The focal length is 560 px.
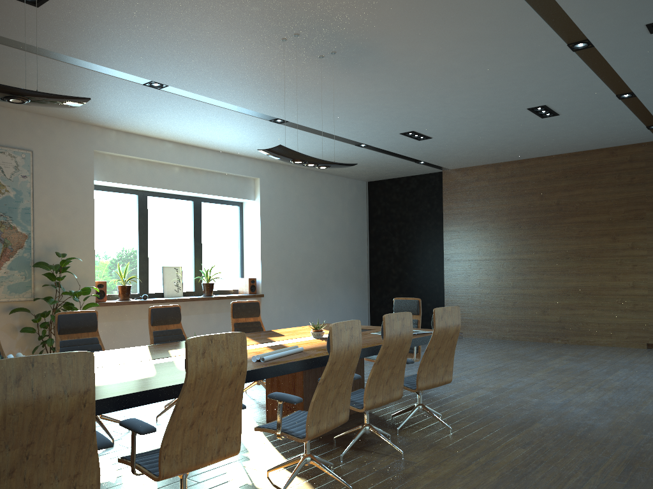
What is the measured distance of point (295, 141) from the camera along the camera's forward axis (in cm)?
964

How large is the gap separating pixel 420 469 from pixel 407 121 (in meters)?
5.77

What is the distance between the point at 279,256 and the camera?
38.0 feet

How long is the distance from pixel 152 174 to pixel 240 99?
9.30 feet

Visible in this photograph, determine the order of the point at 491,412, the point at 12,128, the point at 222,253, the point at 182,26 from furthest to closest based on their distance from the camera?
1. the point at 222,253
2. the point at 12,128
3. the point at 491,412
4. the point at 182,26

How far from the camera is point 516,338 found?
11.6m

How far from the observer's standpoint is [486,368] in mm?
8350

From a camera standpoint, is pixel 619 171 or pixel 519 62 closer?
pixel 519 62

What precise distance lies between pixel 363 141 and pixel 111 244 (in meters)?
4.56

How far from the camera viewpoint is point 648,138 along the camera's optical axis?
9.85m

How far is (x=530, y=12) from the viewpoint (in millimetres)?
4980

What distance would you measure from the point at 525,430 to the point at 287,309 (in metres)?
7.17

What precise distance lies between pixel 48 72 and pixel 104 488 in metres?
4.68

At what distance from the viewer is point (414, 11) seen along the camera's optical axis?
4936mm

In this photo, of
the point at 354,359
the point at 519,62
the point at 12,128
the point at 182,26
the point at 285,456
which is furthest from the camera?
the point at 12,128

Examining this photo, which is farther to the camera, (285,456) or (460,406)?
(460,406)

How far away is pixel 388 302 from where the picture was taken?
13.7 meters

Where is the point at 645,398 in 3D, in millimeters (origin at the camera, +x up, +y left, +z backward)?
(-1416, -3510, -6225)

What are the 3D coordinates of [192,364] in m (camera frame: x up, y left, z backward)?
(-0.47, 0.67, -2.84)

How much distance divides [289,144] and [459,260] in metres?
4.81

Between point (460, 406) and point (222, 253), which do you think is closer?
point (460, 406)

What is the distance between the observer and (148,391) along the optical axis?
10.3 feet

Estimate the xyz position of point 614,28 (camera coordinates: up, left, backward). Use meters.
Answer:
(2.29, -2.72, -5.33)
